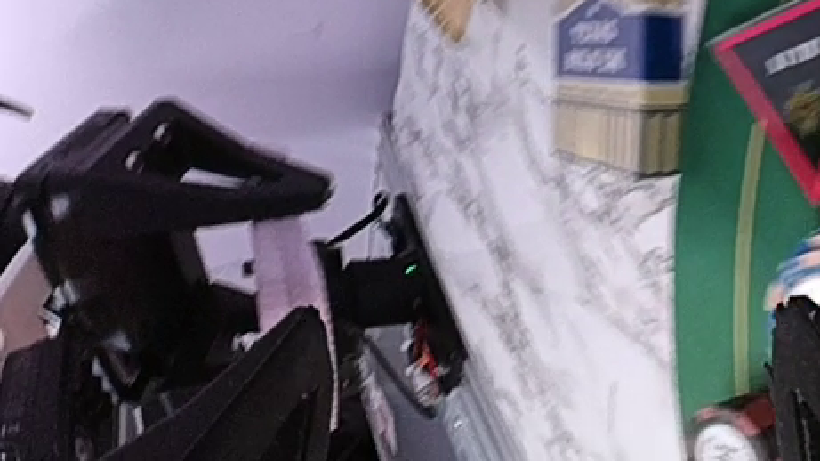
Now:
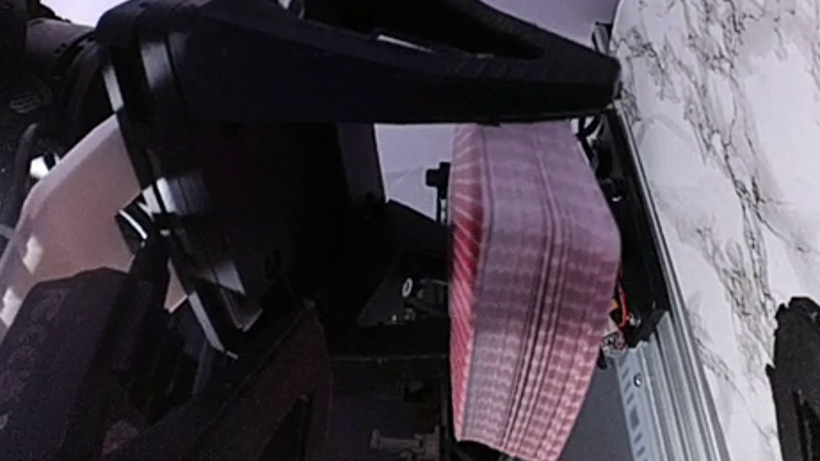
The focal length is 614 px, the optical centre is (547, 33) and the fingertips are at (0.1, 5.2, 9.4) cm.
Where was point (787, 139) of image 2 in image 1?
[514, 205]
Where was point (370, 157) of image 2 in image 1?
[194, 255]
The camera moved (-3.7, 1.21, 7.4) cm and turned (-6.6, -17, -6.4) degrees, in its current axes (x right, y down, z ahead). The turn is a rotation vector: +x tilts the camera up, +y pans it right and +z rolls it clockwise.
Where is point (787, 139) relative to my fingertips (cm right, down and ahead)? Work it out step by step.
In image 1: (514, 205)
Lens distortion: too large to triangulate
Depth by eye ≈ 26.9 cm
Right of the camera ≈ 11.2 cm
Down from the camera ≈ 5.0 cm
From the fingertips = (right, down, depth) - fingertips = (11.2, 5.0, 26.9) - (0.1, 5.2, 9.4) = (11.1, -0.2, 17.5) cm
Between the fingers? no
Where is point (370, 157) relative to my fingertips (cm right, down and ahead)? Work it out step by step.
In image 1: (194, 255)
Lens distortion: too large to triangulate
Depth by eye ≈ 17.4 cm
Right of the camera ≈ -5.2 cm
Down from the camera ≈ 3.7 cm
From the fingertips = (right, down, depth) - fingertips = (-5.2, 3.7, 17.4) - (0.1, 5.2, 9.4) = (-5.3, -1.5, 8.0) cm
Between the fingers? no
